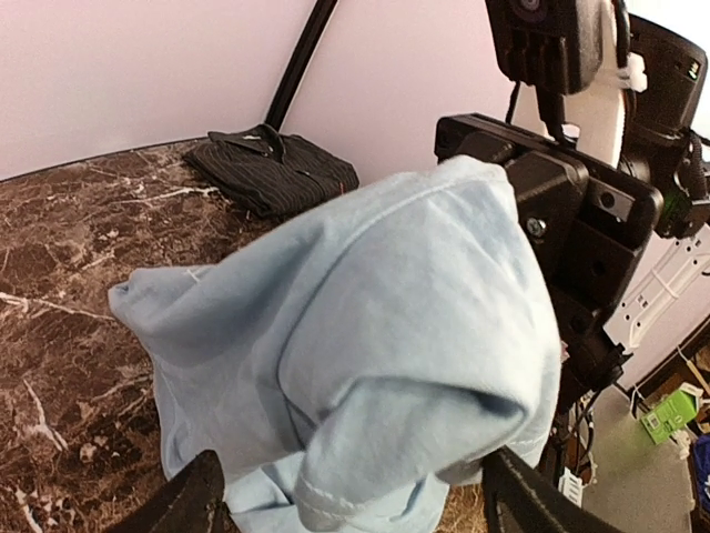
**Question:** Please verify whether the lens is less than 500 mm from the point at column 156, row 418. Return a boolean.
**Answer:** true

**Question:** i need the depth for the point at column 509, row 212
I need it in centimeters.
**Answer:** 8.7 cm

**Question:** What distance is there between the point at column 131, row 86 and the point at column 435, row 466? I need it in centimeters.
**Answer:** 62.4 cm

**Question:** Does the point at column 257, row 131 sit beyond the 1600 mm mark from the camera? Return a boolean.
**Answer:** false

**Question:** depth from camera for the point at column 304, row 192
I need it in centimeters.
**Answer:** 57.3 cm

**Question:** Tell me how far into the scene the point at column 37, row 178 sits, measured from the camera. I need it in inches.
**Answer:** 15.1 in

